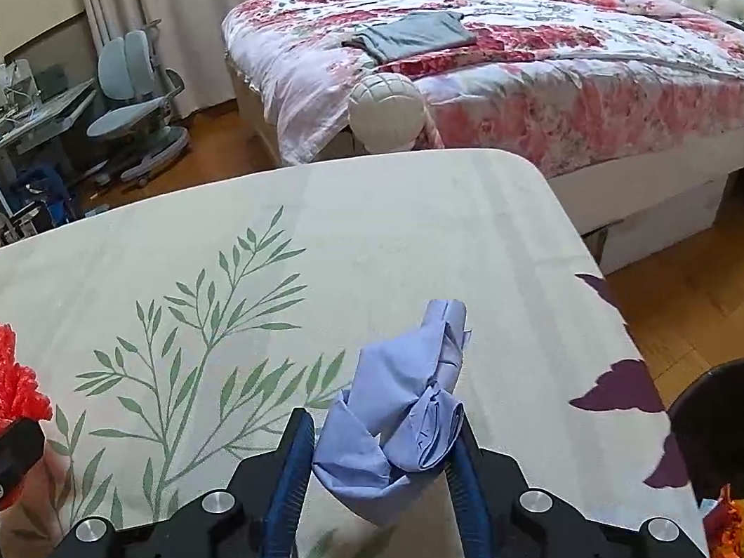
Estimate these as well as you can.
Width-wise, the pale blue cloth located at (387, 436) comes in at 0.032 m.
